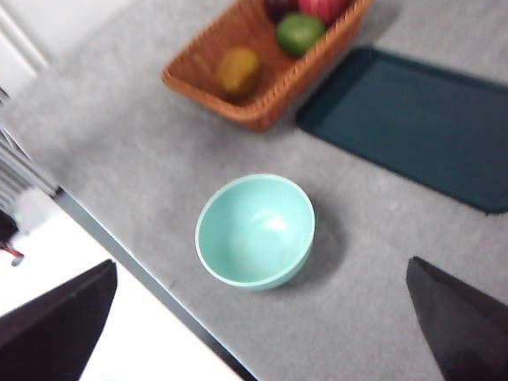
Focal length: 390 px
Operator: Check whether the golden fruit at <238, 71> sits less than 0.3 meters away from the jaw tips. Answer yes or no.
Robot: No.
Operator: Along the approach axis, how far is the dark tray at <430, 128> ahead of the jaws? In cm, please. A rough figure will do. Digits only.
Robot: 34
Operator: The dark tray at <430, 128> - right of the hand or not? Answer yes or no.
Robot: Yes.
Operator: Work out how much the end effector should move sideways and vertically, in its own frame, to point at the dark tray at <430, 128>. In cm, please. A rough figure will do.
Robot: 19 right, 4 down
